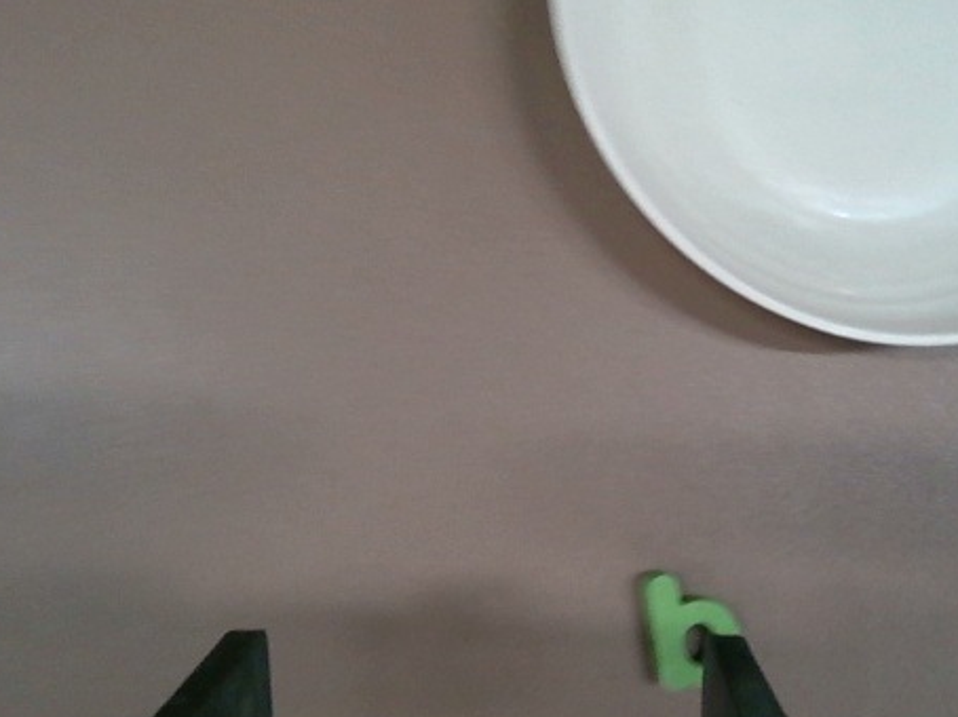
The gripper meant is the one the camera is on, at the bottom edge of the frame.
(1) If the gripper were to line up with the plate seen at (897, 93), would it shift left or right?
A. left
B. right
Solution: B.
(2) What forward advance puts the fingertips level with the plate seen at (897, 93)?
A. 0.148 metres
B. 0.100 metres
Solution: B.
